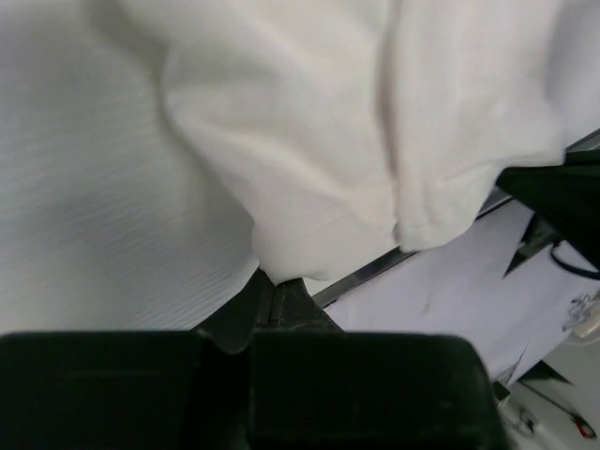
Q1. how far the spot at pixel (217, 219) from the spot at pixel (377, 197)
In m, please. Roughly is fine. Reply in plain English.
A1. The real-world distance between the spot at pixel (217, 219) and the spot at pixel (377, 197) is approximately 0.08 m.

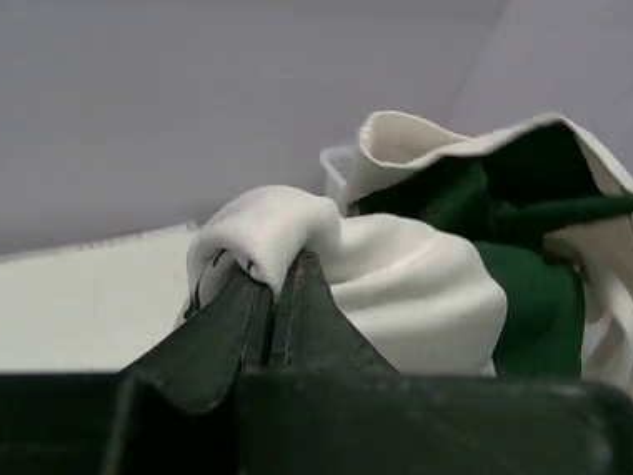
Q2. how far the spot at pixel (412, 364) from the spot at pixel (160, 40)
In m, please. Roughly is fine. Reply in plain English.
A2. The real-world distance between the spot at pixel (412, 364) and the spot at pixel (160, 40) is approximately 0.59 m.

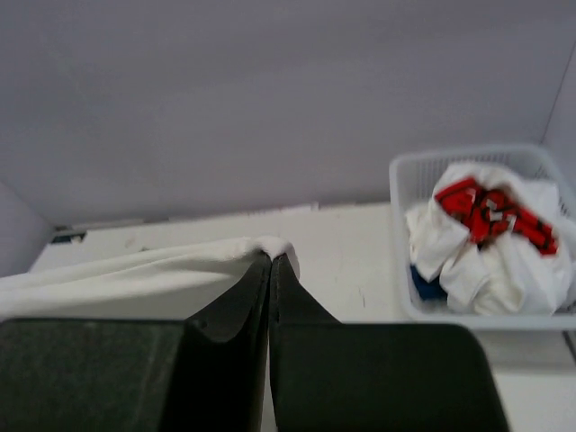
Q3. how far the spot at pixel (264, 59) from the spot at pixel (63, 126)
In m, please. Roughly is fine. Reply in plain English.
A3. The real-world distance between the spot at pixel (264, 59) and the spot at pixel (63, 126) is approximately 0.45 m.

